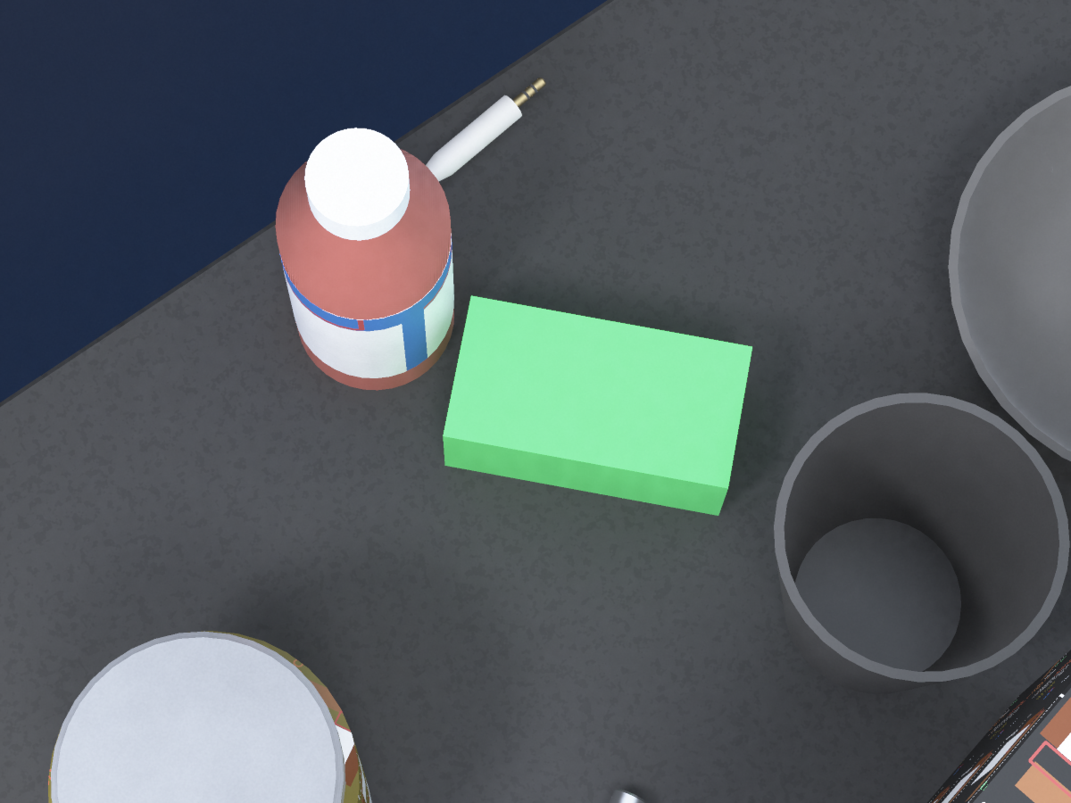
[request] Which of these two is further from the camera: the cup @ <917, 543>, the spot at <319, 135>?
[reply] the spot at <319, 135>
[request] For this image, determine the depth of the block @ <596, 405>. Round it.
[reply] 89 centimetres
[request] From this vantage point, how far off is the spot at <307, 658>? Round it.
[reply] 91 centimetres
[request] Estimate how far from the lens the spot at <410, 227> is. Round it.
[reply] 83 centimetres
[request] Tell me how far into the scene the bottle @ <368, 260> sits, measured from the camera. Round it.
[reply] 83 centimetres
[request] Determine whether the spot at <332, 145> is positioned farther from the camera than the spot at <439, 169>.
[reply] nope
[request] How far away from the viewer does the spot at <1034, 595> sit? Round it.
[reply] 83 centimetres
